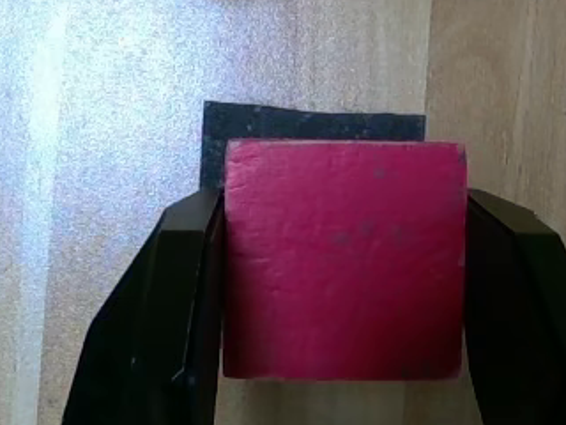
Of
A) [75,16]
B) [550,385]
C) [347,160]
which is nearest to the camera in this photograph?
[550,385]

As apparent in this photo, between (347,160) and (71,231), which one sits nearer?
(347,160)

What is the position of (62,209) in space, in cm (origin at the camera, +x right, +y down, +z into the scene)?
(-5.1, -0.1, 16.0)

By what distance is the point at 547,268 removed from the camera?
0.325 ft

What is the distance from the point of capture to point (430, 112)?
0.161 m

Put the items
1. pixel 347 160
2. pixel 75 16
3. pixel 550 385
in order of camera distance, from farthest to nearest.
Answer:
pixel 75 16, pixel 347 160, pixel 550 385

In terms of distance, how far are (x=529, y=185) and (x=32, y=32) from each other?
0.121m

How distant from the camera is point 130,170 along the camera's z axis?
6.29 inches

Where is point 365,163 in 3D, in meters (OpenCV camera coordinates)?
(0.014, -0.008, 0.118)

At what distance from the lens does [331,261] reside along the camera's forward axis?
0.120m

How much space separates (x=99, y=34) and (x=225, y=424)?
0.307 feet

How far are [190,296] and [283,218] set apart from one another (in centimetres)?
3.1

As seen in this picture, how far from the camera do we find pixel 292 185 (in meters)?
0.119

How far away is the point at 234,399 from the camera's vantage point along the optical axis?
0.160 m

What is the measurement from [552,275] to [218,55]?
0.093m

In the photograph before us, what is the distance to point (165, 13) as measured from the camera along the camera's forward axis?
0.159 m

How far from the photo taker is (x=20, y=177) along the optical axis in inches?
6.27

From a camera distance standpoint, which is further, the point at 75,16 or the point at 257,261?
the point at 75,16

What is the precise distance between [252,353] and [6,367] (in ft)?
0.223

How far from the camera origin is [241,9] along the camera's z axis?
159 millimetres

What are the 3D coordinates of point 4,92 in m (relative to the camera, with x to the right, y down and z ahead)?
(-0.064, -0.028, 0.159)

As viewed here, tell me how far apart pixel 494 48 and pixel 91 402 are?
0.124m

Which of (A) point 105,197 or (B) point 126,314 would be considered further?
(A) point 105,197
